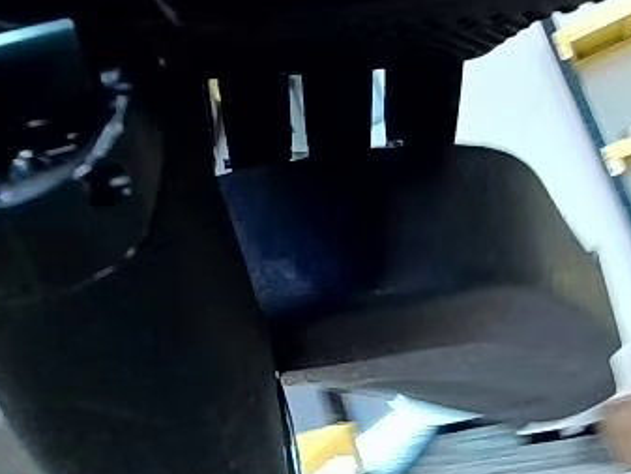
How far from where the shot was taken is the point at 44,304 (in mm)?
64

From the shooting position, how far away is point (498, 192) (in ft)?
0.331

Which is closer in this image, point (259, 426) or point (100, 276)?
point (100, 276)

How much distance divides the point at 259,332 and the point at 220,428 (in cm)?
1.5

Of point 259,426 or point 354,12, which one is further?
point 259,426

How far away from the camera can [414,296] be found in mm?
93

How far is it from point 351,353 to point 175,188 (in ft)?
0.141

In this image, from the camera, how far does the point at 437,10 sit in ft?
0.206

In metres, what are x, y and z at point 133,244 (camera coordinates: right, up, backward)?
(-0.021, -0.001, -0.063)

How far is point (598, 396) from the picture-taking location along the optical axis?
5.53 inches

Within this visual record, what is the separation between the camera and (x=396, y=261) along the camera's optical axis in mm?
94

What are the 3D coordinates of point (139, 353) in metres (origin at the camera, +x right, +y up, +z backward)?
(-0.023, -0.015, -0.071)

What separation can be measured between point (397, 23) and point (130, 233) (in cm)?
3.9

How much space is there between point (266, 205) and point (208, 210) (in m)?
0.026

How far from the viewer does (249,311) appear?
80 millimetres

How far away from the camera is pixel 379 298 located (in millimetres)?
92

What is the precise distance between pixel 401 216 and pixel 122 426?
5.4cm

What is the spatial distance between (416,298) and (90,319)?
0.166ft

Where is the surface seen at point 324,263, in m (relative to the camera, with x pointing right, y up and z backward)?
(0.001, -0.004, -0.092)

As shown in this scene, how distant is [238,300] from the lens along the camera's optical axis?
0.253 ft
